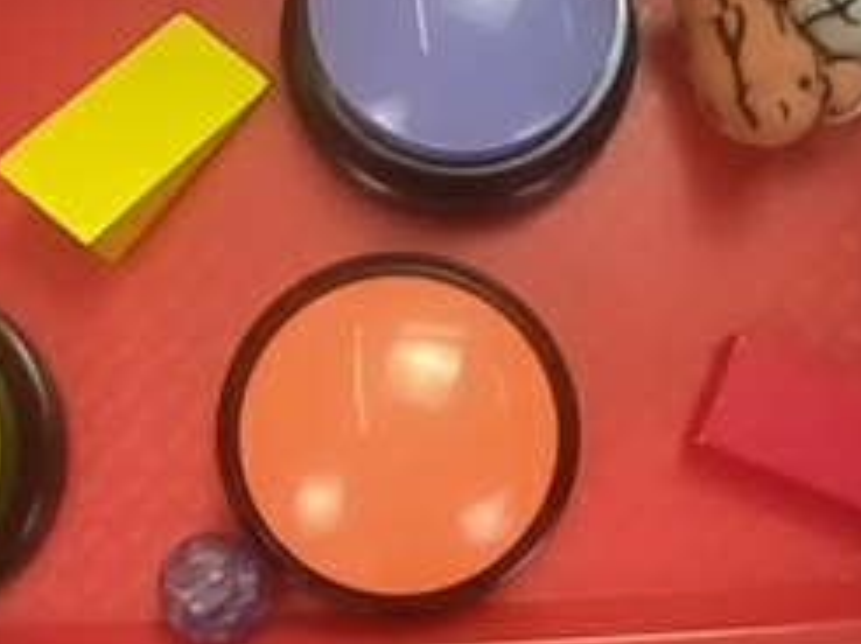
[request] Pick the item nearer the photo's right edge: the purple button at (460, 15) or the tiger?
[reply] The tiger.
[request] Does the left side of the frame lie nearer to the tiger than the right side does?
[reply] No.
